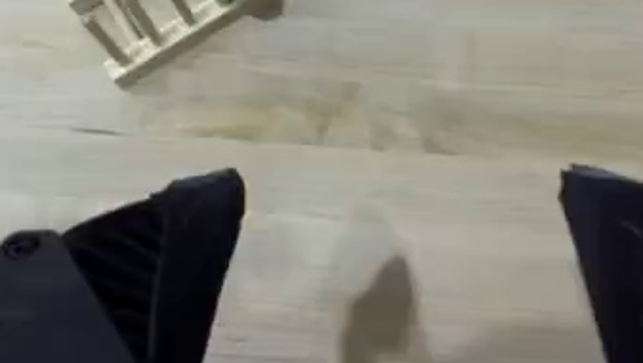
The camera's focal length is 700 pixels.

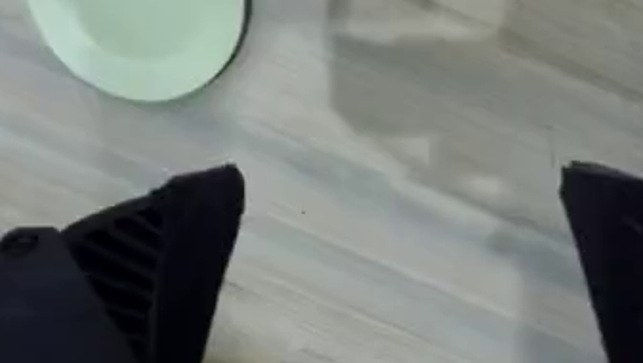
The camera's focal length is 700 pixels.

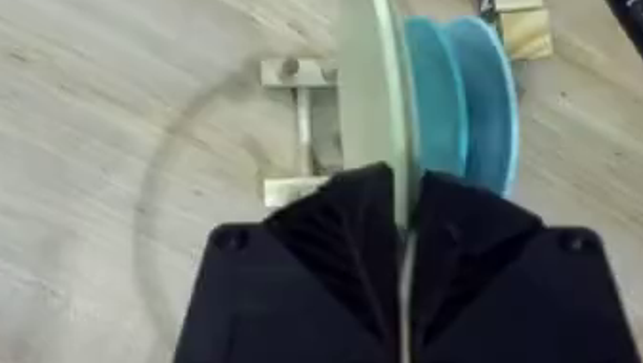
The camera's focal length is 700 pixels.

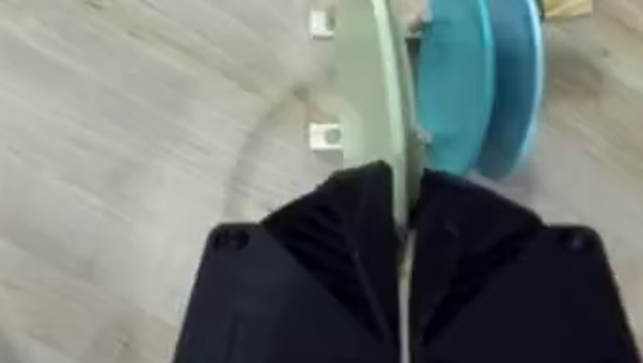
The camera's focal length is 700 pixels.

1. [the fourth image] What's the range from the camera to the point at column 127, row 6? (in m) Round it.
About 0.43 meters.
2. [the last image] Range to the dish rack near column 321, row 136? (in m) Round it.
About 0.43 meters.
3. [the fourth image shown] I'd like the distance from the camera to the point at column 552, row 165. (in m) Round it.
About 0.43 meters.
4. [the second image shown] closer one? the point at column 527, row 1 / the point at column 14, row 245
The point at column 14, row 245.
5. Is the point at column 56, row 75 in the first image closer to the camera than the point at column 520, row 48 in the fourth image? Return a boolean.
False
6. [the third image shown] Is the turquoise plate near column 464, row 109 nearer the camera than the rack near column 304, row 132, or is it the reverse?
The turquoise plate.
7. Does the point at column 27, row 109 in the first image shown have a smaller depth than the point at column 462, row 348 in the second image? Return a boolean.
False
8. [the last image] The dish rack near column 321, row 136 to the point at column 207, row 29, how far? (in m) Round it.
About 0.10 meters.
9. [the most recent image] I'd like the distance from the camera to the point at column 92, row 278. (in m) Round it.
About 0.44 meters.
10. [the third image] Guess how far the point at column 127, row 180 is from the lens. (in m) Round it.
About 0.40 meters.
